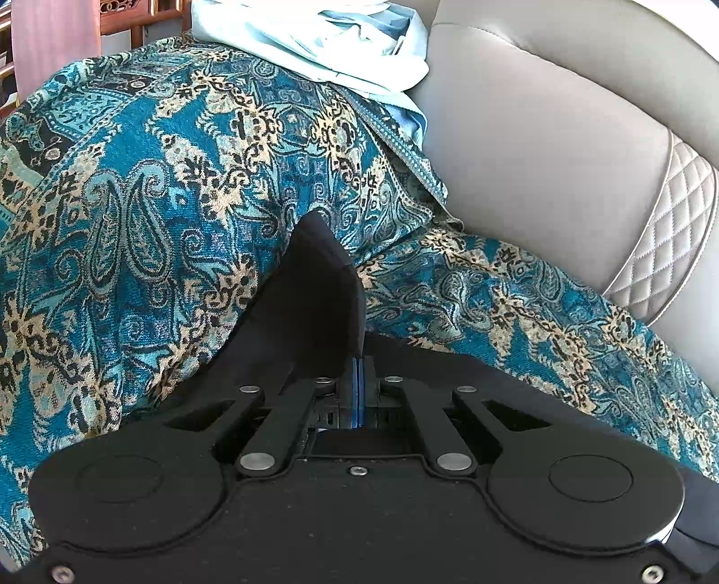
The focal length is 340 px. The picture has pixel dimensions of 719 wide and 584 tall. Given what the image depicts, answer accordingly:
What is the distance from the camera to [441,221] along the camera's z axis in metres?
0.39

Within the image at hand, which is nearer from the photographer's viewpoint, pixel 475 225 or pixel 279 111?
pixel 279 111

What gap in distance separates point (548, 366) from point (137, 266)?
305 mm

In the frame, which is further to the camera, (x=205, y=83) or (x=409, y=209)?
(x=409, y=209)

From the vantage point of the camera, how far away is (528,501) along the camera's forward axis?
1.73 inches

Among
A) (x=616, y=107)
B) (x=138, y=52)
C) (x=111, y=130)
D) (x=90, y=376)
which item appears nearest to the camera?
(x=90, y=376)

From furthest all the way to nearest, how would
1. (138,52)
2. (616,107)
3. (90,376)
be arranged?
(616,107) → (138,52) → (90,376)

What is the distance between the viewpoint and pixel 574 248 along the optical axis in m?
0.31

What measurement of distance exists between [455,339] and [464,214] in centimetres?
18.7

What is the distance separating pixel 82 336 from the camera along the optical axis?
0.14m

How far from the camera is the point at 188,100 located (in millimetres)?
207

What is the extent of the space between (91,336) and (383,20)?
524mm

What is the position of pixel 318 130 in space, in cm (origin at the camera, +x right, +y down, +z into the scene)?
(-3.5, -13.3, 27.2)

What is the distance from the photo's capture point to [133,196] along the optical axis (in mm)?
165

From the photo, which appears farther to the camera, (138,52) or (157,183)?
(138,52)

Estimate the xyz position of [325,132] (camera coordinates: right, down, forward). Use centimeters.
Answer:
(-3.0, -13.4, 27.7)

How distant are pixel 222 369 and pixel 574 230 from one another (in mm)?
357

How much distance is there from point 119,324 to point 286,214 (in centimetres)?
13.7

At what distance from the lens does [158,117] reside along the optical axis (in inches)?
7.38

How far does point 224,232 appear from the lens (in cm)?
20.8

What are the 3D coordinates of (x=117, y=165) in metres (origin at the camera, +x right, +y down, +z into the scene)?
(-0.151, -0.073, 0.161)

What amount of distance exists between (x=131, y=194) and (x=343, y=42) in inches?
11.68

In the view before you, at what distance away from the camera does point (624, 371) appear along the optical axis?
24.5cm
